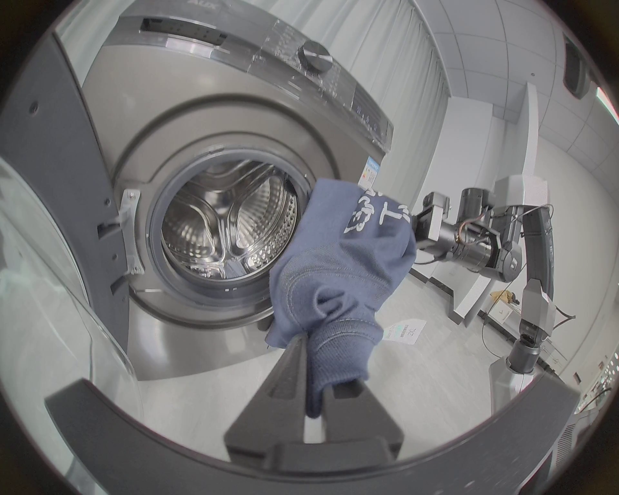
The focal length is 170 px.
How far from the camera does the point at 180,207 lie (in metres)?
0.427

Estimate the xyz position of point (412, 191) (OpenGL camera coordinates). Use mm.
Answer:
(1343, 722, -1903)

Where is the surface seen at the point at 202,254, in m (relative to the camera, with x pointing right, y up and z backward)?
(-0.379, -0.027, -0.531)

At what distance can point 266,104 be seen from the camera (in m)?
0.194

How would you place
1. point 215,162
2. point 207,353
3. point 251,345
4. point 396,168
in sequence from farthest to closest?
1. point 396,168
2. point 251,345
3. point 207,353
4. point 215,162

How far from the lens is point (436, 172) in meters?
1.886

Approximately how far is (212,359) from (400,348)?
3.133 feet

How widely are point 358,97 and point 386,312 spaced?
49.02 inches

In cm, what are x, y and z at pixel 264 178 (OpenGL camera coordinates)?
(-15.7, 23.7, -54.6)

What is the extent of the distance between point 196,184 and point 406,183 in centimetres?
202.6

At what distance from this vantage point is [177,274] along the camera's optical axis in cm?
27.4

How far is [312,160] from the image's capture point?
0.970 ft

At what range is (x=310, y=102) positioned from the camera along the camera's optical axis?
220 mm

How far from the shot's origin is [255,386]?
43.3 centimetres

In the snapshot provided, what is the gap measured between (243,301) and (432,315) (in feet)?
5.717

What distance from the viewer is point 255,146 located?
222mm

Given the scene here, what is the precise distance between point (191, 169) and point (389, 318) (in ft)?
4.207

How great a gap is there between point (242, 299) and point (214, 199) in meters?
0.326

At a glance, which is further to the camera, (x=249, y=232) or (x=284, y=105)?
(x=249, y=232)

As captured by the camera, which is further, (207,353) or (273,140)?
(207,353)

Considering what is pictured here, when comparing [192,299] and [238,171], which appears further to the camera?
[238,171]

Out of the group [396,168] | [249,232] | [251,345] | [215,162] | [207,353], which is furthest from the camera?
[396,168]

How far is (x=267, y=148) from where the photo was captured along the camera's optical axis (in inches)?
9.23
